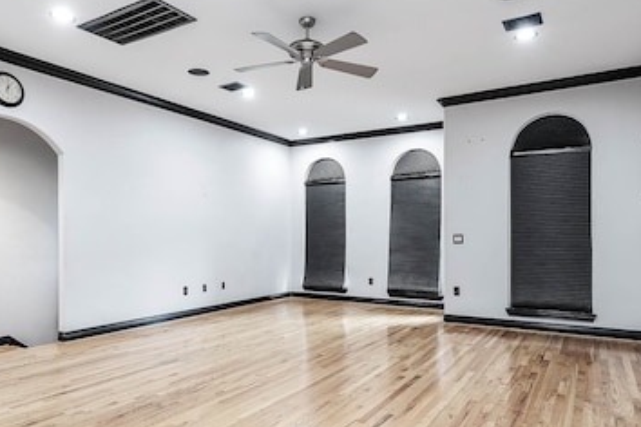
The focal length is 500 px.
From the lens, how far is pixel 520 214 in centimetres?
636

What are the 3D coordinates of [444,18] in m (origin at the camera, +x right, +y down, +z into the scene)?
(1.04, -1.63, 4.40)

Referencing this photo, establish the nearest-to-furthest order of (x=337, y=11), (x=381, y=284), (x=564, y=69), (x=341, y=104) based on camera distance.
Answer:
1. (x=337, y=11)
2. (x=564, y=69)
3. (x=341, y=104)
4. (x=381, y=284)

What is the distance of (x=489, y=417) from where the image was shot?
3.22 meters

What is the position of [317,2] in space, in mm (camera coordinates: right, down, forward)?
(-34, -1641, 4038)

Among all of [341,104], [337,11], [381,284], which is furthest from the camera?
[381,284]

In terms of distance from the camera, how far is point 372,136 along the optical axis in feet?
28.2

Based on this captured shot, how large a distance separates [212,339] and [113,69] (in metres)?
3.19

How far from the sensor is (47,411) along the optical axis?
10.5 feet

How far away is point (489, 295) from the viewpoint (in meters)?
6.44

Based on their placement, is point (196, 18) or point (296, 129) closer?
point (196, 18)

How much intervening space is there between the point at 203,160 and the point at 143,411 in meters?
4.73

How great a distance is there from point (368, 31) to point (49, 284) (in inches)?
200

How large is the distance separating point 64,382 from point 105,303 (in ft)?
6.69

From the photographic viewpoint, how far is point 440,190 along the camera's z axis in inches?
317

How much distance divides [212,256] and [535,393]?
508 cm

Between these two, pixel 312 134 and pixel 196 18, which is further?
pixel 312 134

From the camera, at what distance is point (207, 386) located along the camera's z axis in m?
3.82

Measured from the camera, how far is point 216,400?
3.48 metres

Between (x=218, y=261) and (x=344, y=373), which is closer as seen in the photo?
(x=344, y=373)

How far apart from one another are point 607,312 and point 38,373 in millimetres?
5934

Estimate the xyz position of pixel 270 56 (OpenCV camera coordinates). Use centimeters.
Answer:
(-52, -157, 517)

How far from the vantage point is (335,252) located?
8962mm
